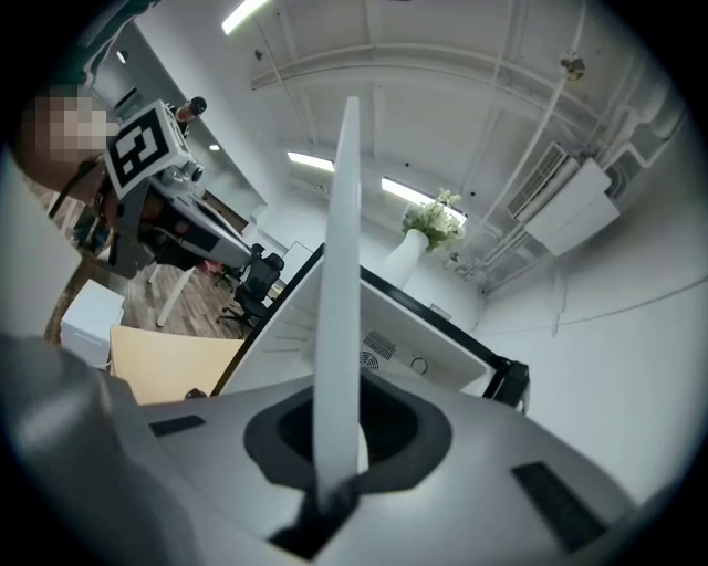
[request] the shelf at [340, 276] further than 0.05 m from cam
(A) No
(B) Yes
[reply] B
[request] Quick one: point [446, 305] nearer the lens than point [251, 195]?
(A) No
(B) Yes
[reply] B
[request] What's the distance to point [252, 149] from the camera position?
(A) 1.36 m
(B) 5.58 m
(C) 2.75 m
(D) 0.67 m
[reply] C
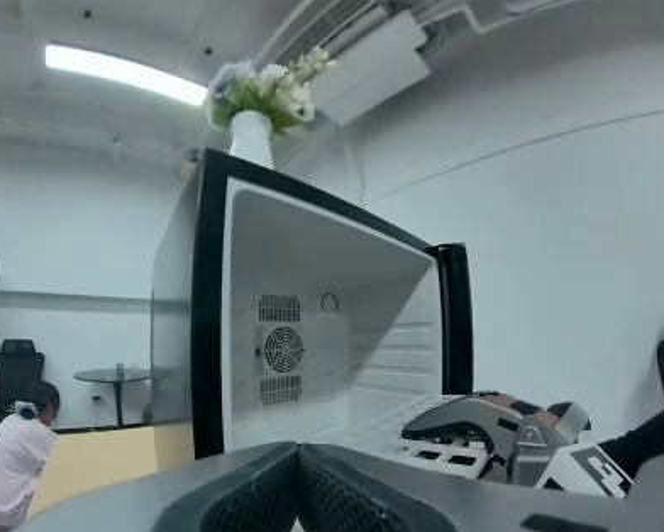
[request] point [324, 122] further than 4 m from cam
(A) No
(B) Yes
[reply] A
[request] Quick one: point [80, 370] nearer the lens than point [390, 351]?
(A) No
(B) Yes
[reply] A
[request] What's the distance to point [358, 155] from the camera position?
(A) 2.34 m
(B) 1.15 m
[reply] A
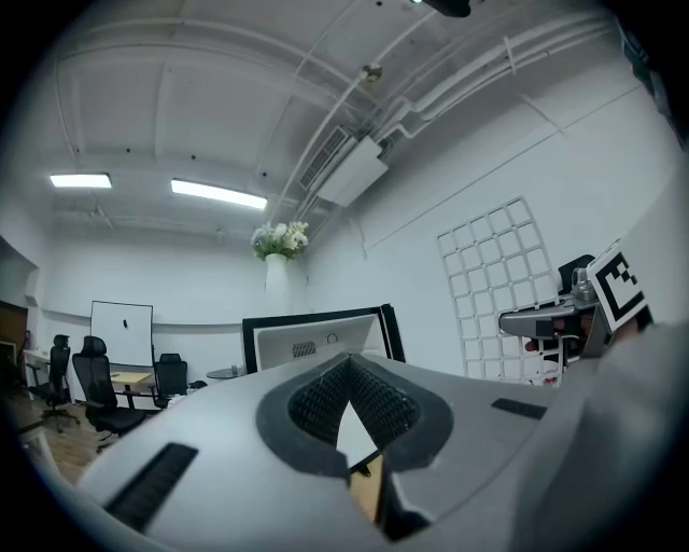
[request] point [354, 159] further than 4 m from cam
(A) No
(B) Yes
[reply] A
[request] Quick one: the fridge at [312, 340] nearer the lens than point [383, 256]?
(A) Yes
(B) No
[reply] A
[request] What's the distance to point [269, 229] from the camera position?
(A) 0.92 m
(B) 1.54 m
(C) 2.57 m
(D) 0.55 m
[reply] D
